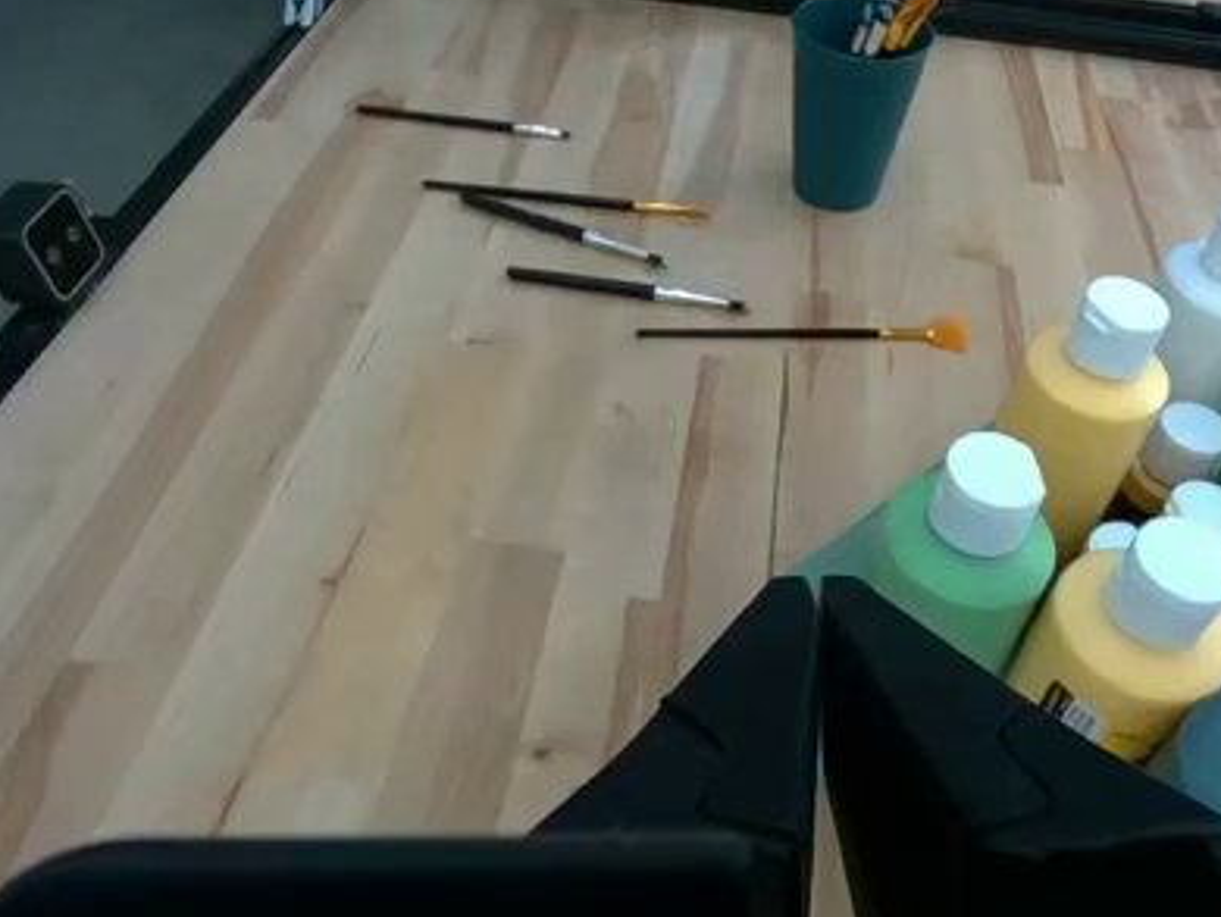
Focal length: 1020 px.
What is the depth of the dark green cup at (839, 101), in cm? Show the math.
Physical span: about 6.6 cm
Edges: (793, 101), (909, 101)
Span in the image = 909 - 793 = 116 px
Depth = focal length * physical span / span in the image = 1020 * 6.6 / 116 = 58.0 cm
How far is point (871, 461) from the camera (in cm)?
48.9
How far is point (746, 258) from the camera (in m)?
0.588
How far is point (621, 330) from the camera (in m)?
0.536
